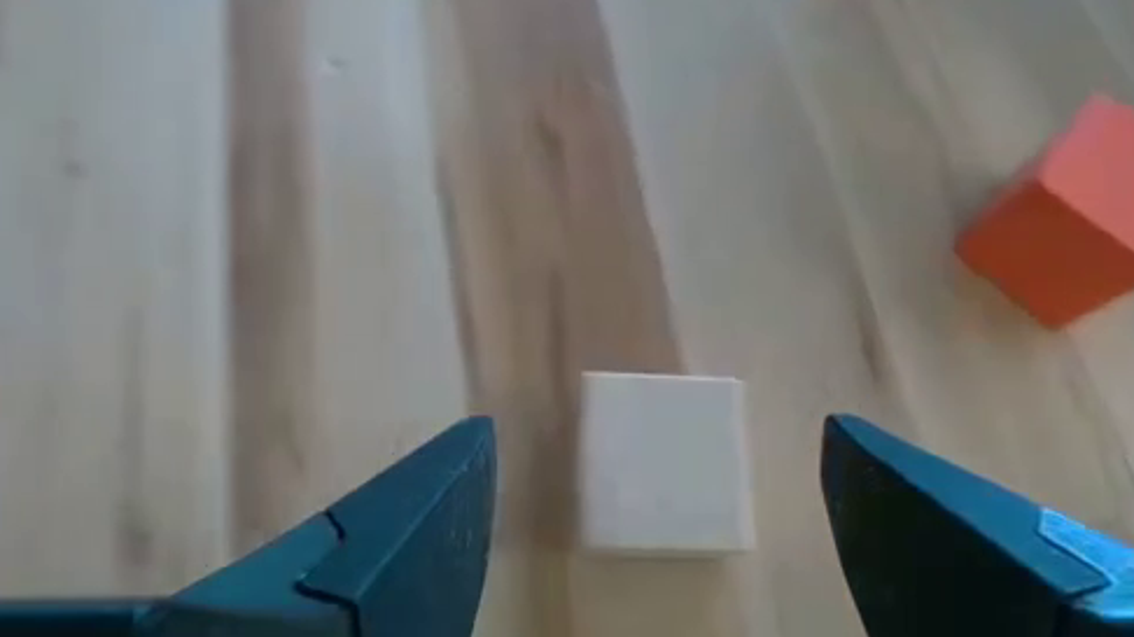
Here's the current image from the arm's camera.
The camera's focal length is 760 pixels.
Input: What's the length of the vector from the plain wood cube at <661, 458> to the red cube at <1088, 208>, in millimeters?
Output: ~94 mm
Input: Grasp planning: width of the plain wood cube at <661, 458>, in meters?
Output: ~0.030 m
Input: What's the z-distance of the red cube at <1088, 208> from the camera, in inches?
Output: ~5.6 in
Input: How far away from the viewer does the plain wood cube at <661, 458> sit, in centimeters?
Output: ~13.3 cm
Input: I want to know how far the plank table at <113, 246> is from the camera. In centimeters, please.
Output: ~15.0 cm
